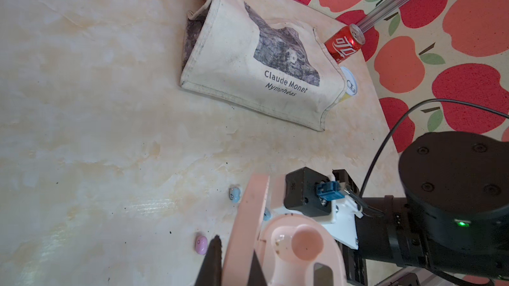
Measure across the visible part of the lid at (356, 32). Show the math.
True span ~ 5.5 cm
Edges: (349, 24), (364, 42)
Apparent span = sqrt((364 - 349)**2 + (42 - 24)**2) = 23 px
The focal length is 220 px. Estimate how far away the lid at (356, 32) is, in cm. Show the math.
Distance = focal length * true span / apparent span = 220 * 5.5 / 23 = 52.6 cm
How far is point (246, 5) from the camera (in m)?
0.43
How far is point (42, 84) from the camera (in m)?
0.27
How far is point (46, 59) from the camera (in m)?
0.28
